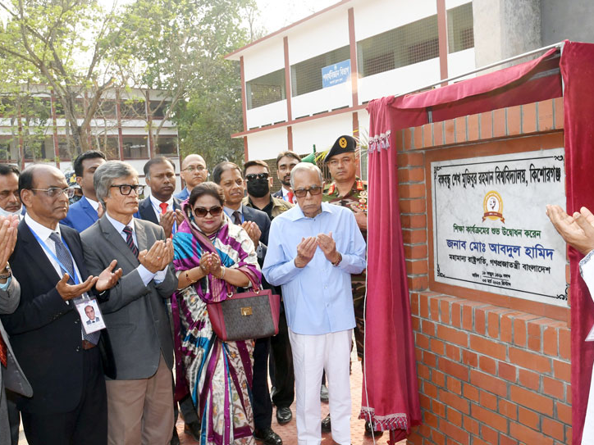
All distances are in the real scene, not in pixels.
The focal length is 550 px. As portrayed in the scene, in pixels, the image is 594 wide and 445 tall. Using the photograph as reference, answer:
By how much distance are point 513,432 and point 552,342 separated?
0.59 metres

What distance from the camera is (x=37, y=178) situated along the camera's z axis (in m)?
3.17

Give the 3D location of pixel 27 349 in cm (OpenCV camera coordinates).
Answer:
(-146, 69, 301)

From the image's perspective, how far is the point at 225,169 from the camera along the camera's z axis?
16.6 ft

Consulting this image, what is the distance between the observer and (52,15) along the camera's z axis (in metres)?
11.8

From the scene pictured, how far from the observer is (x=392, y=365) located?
10.6ft

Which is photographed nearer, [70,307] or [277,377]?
[70,307]

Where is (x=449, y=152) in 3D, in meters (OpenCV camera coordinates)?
(0.88, -0.40, 3.16)

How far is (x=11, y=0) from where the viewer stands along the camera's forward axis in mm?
11843

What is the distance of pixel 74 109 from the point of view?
12.9m

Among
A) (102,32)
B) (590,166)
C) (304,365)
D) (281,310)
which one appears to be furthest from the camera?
(102,32)

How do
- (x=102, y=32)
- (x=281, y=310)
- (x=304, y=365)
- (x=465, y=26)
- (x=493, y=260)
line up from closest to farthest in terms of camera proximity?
(x=493, y=260)
(x=304, y=365)
(x=281, y=310)
(x=102, y=32)
(x=465, y=26)

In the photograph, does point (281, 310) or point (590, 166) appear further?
point (281, 310)

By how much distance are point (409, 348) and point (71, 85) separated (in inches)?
491

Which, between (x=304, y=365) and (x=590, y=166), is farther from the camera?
(x=304, y=365)

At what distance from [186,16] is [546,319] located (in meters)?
22.9

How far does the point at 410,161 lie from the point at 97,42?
38.1ft

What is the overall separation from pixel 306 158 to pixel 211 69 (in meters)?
20.8

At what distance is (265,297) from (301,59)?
19.5 m

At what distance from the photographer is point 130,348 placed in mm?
3432

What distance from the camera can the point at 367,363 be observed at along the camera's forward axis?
3.34 metres

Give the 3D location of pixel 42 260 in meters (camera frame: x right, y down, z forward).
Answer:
(-1.41, 0.21, 3.09)

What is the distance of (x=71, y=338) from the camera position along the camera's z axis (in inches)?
122
